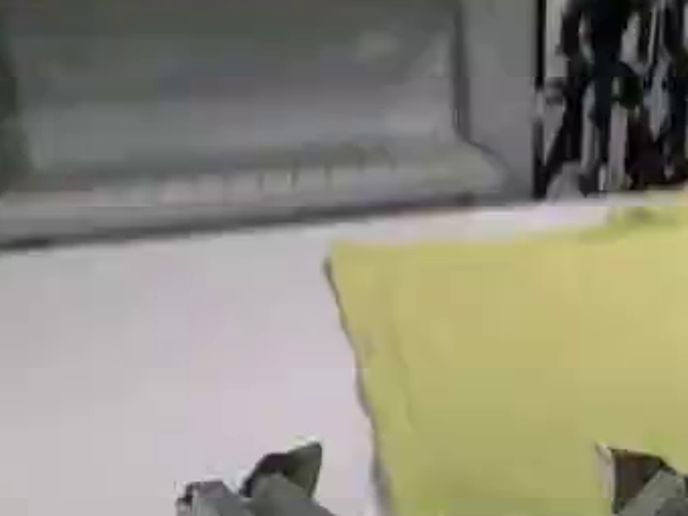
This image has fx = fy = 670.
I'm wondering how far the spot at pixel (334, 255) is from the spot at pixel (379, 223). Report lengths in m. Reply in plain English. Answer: The distance from the spot at pixel (379, 223) to the spot at pixel (334, 255) is 0.096 m.
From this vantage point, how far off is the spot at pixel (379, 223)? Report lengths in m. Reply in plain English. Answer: The spot at pixel (379, 223) is at a depth of 0.668 m.
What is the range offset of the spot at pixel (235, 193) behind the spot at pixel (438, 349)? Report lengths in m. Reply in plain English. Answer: Relative to the spot at pixel (438, 349), the spot at pixel (235, 193) is further back by 0.706 m.
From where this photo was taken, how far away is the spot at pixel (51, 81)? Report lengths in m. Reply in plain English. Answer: From where the picture was taken, the spot at pixel (51, 81) is about 1.405 m away.
